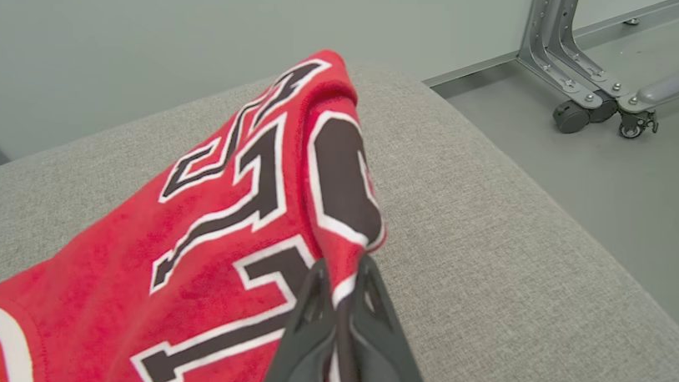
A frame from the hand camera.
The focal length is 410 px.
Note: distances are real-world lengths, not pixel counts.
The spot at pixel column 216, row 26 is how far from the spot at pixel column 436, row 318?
558 mm

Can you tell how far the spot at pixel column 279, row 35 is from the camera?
657 mm

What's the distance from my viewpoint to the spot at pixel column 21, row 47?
503 mm

